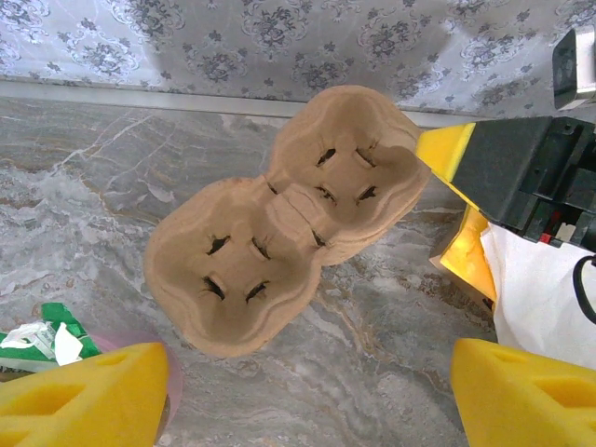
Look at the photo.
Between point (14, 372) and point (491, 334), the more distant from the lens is point (491, 334).
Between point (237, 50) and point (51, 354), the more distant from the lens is point (237, 50).
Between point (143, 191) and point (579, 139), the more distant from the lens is point (143, 191).
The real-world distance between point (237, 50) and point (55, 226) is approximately 25.7 cm.
